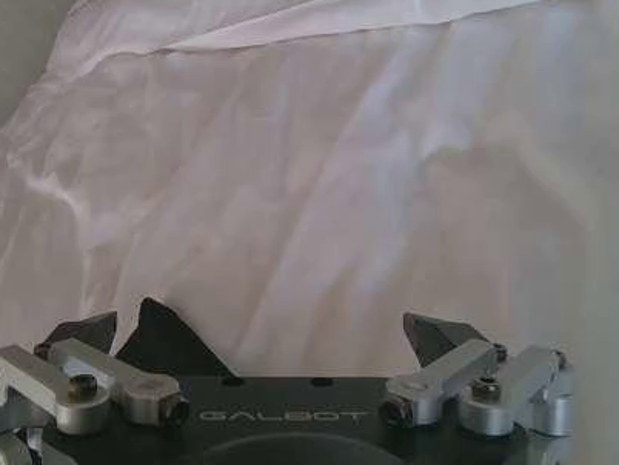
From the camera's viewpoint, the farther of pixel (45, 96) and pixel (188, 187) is pixel (45, 96).
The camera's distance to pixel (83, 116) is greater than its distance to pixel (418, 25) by 412 mm.
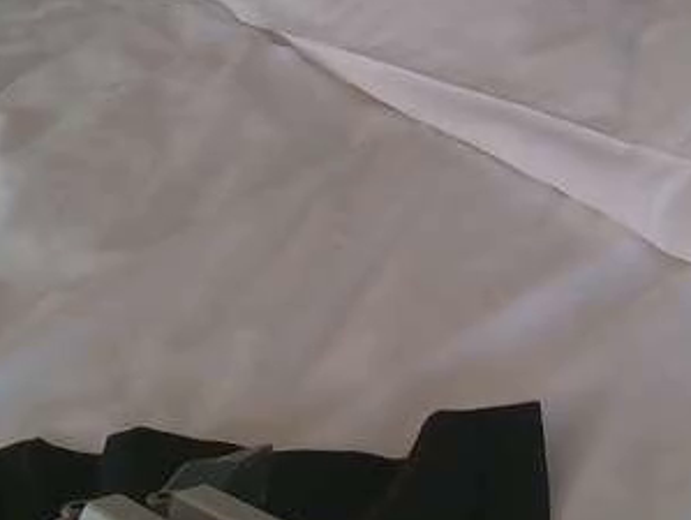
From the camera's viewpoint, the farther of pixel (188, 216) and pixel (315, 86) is pixel (315, 86).
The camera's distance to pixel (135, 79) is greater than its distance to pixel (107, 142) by 99 mm.
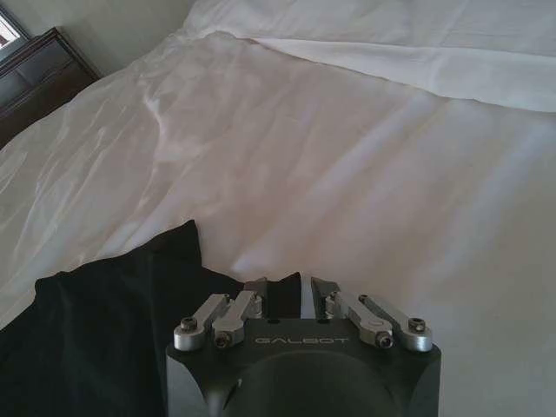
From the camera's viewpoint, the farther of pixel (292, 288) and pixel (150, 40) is pixel (150, 40).
